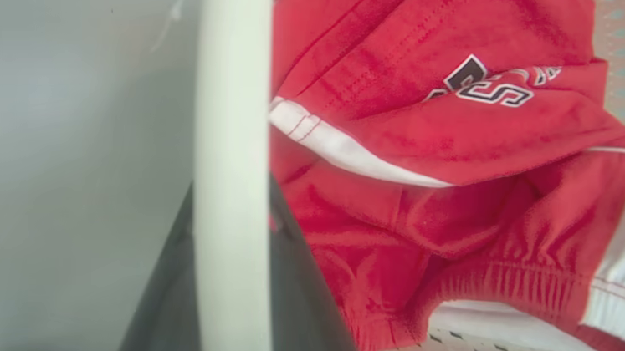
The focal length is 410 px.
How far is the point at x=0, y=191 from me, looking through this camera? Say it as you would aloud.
twenty-nine centimetres
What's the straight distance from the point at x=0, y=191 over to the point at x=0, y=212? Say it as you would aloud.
two centimetres
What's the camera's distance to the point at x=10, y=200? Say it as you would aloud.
twenty-nine centimetres
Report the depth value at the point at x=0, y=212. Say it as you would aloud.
twenty-nine centimetres
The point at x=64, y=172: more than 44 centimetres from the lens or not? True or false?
false
